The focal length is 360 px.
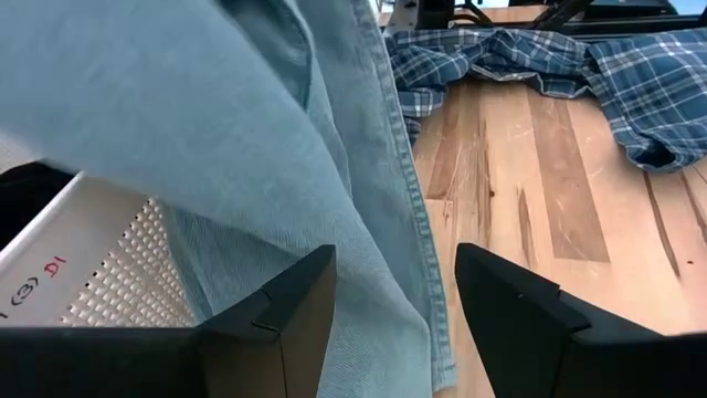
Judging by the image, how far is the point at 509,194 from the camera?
38.5cm

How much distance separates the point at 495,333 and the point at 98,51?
0.493 ft

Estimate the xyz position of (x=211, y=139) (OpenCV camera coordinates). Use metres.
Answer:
(-0.055, -0.024, 0.136)

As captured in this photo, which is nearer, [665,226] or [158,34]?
[158,34]

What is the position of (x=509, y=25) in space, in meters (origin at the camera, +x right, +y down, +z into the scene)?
(0.273, -0.314, 0.631)

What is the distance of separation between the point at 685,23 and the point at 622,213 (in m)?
0.408

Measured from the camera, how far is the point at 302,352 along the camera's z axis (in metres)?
0.072

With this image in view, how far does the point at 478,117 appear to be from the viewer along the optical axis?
0.477 meters

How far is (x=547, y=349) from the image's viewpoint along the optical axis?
0.060m

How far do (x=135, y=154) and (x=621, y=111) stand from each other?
0.505 meters

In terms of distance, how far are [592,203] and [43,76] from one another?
0.422 meters

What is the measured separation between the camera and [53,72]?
0.118 m

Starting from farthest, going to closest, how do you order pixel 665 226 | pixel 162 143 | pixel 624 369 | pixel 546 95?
1. pixel 546 95
2. pixel 665 226
3. pixel 162 143
4. pixel 624 369

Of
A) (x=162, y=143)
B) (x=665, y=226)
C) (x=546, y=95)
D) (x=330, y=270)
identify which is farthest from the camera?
(x=546, y=95)

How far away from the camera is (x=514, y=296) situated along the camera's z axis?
7.1 centimetres

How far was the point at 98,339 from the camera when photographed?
3.6cm

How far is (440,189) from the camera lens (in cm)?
40.1

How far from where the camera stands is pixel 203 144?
0.135 m

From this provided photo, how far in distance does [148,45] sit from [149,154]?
0.126 ft

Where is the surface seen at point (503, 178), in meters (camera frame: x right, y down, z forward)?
(0.164, -0.027, 0.400)

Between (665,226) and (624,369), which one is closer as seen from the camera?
(624,369)

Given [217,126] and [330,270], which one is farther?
[217,126]
